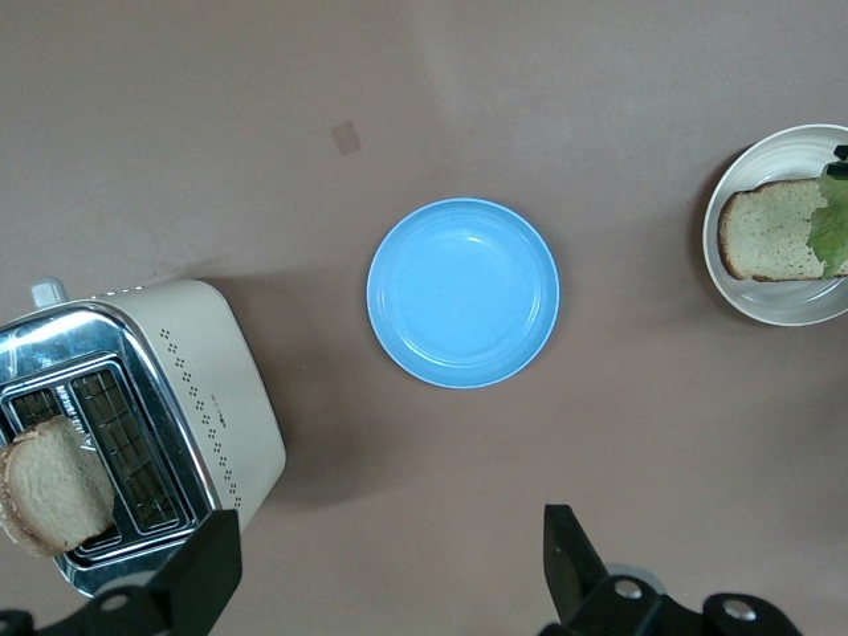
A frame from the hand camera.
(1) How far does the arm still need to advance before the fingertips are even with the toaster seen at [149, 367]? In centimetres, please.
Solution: Approximately 22.8 centimetres.
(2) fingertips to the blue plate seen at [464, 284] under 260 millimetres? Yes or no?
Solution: no
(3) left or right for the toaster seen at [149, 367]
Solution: I'm going with left.
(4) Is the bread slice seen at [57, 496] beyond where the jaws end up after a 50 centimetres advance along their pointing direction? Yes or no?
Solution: no
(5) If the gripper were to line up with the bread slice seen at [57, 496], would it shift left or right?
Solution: Left.
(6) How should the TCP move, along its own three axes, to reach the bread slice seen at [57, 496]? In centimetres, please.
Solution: It's 27.6 centimetres left, 9.0 centimetres down and 22.0 centimetres forward in the gripper's frame.
